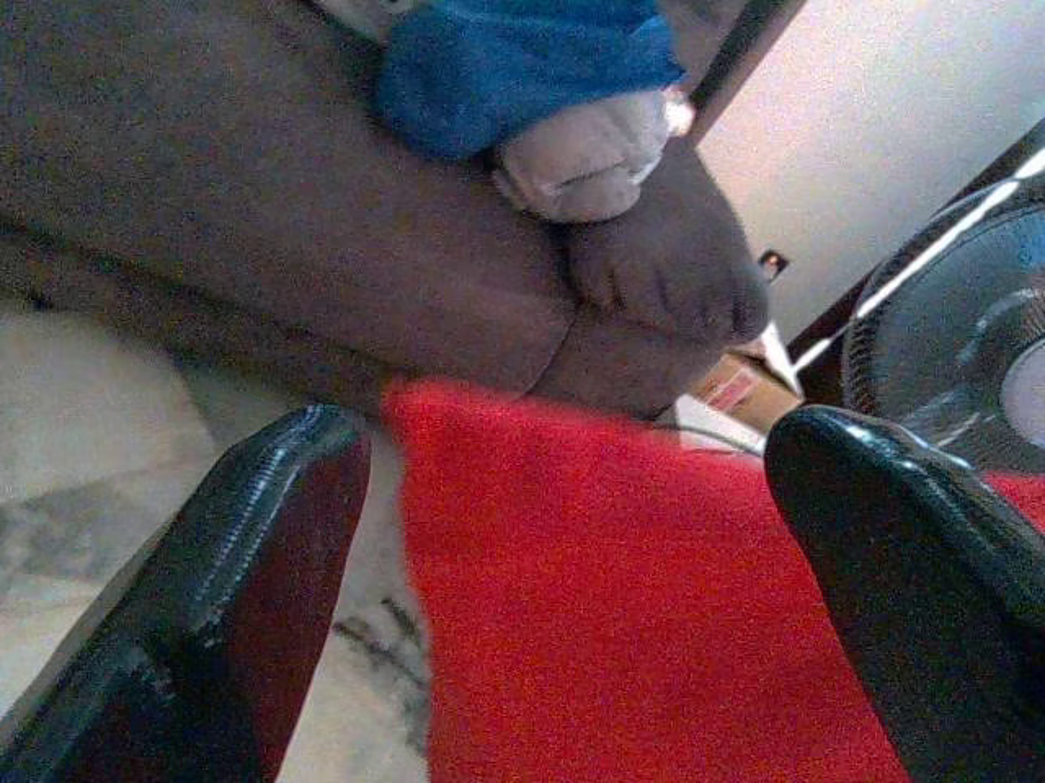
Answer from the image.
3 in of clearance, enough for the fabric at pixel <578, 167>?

no

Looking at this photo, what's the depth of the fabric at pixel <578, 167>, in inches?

approximately 31.0 in

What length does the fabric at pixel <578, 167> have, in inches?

approximately 8.3 in

